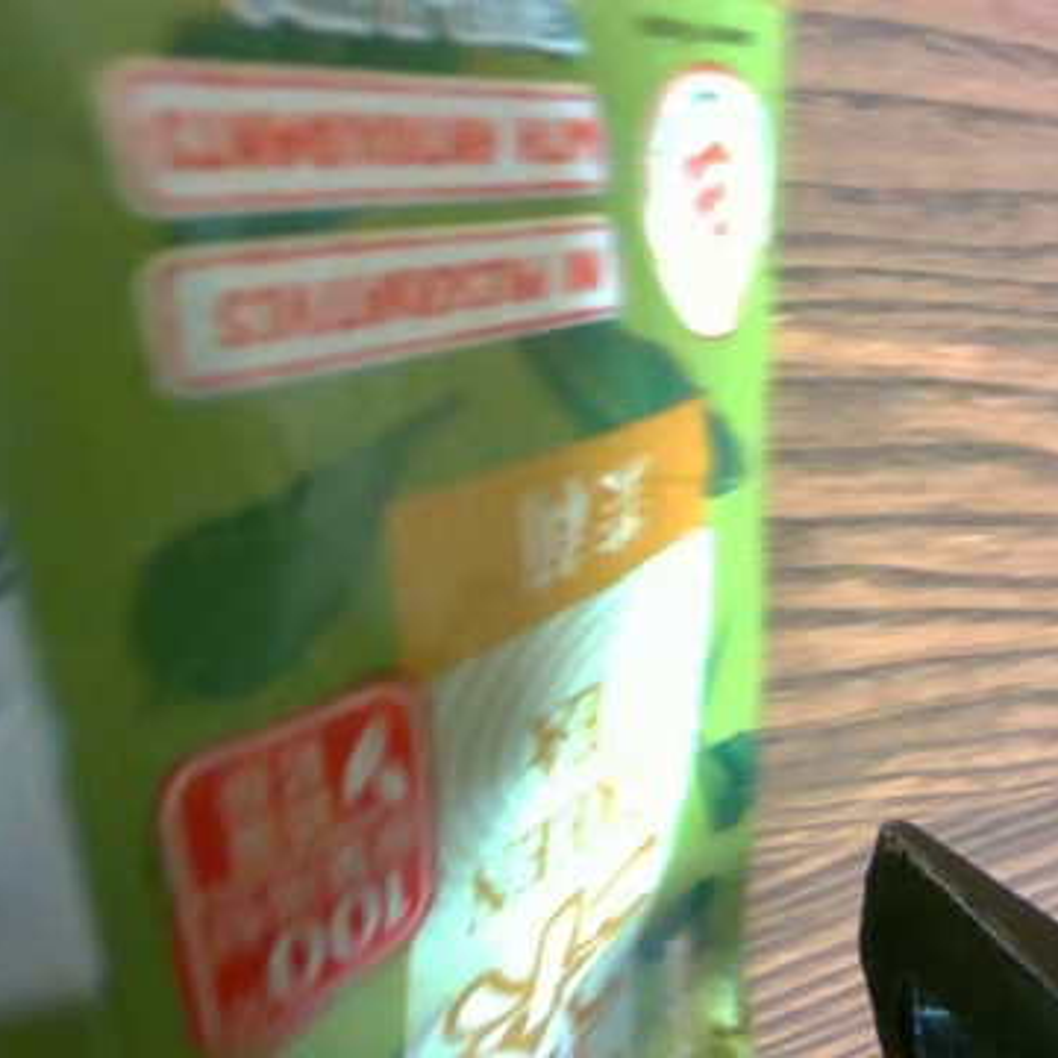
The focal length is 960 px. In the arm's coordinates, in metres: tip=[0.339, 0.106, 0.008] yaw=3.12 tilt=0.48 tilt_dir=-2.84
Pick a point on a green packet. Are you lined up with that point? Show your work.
Green packet: pixel (218, 312)
Going straight down, the gripper lands at: (538, 874)
Gap right in the image ≈ -0.025 m
Gap up in the image ≈ 0.054 m
Image right, in the arm's axes = (cos(yaw), sin(yaw)) = (cos(3.12), sin(3.12)) = (-1.000, 0.022)
Image up, in the arm's axes = (-sin(yaw), cos(yaw)) = (-0.022, -1.000)
Move = gap right · image right + gap up · image up = -0.025 · (-1.000, 0.022) + 0.054 · (-0.022, -1.000) = (0.024, -0.055) m
Goal = tip + move = (0.339, 0.106) + (0.024, -0.055) = (0.363, 0.051) m
Length of the move = √(0.024² + (-0.055)²) = 0.060 m
Lined up (within 0.02 m)? 0.060 ≥ 0.02, so no
